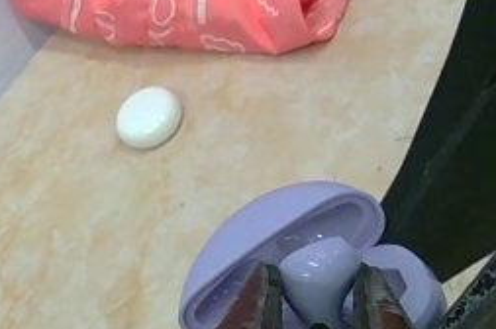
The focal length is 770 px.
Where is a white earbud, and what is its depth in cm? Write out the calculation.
Position in the image: (318, 275)
Edge pixels: (310, 327), (324, 240)
Size in the image = sqrt((324 - 310)**2 + (327 - 240)**2) = 88 px
True size ~ 1.6 cm
Depth = focal length * true size / size in the image = 770 * 1.6 / 88 = 14.0 cm
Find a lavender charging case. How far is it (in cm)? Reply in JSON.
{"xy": [289, 218], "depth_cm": 14.8}
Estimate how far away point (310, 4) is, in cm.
54.1
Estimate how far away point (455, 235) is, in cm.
17.3
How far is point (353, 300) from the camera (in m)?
0.136
